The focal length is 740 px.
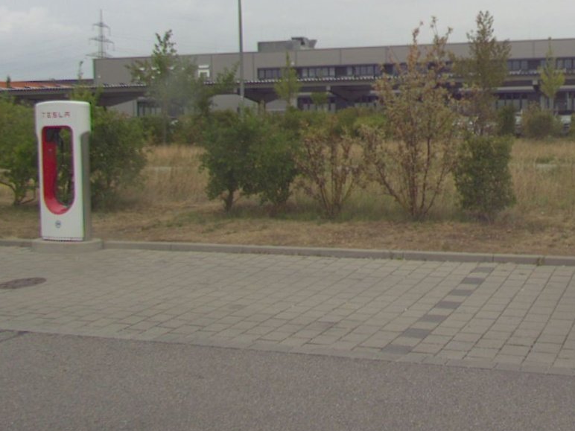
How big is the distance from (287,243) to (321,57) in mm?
69677

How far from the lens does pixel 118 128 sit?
1236cm

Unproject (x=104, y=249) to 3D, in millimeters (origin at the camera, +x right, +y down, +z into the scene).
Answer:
(-2150, 377, 9711)

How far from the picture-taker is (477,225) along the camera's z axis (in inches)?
375

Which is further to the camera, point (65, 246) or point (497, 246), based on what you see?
point (65, 246)

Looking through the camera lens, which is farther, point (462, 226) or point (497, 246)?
point (462, 226)

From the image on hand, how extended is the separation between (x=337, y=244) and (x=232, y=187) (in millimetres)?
3000

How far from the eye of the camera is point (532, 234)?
8.86 metres

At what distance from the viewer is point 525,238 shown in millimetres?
8701

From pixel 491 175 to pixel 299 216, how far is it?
9.60ft

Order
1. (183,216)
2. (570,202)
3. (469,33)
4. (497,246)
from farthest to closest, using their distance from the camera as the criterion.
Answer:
(469,33), (183,216), (570,202), (497,246)

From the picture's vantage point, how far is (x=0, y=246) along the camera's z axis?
1057cm

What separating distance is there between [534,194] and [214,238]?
478 cm

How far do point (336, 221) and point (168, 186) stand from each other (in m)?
4.76

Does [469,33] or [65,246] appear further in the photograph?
[469,33]

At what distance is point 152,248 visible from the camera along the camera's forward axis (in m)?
9.49

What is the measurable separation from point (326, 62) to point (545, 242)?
70.2 metres

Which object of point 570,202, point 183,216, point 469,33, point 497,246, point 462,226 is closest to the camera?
point 497,246

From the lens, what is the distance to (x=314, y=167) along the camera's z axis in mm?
10646

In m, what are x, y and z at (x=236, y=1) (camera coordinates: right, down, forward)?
(-1.46, -6.04, 21.82)

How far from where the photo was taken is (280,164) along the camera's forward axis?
10.7 metres

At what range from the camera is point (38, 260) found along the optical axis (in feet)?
31.3

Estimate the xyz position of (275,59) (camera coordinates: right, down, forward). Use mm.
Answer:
(-1257, -16095, 79245)
